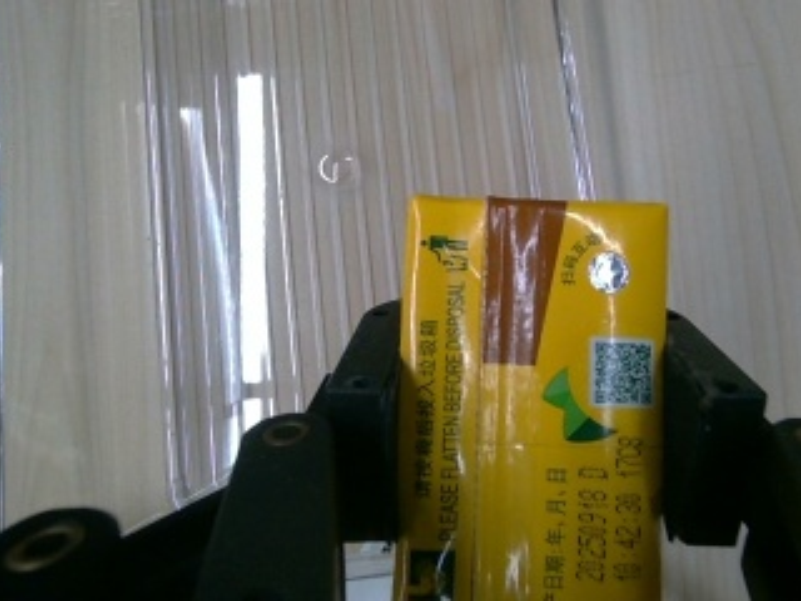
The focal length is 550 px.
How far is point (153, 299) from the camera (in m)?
0.214
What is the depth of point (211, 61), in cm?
22.4
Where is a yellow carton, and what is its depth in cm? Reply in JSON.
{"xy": [559, 339], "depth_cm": 7.2}
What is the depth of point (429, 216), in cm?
7.9
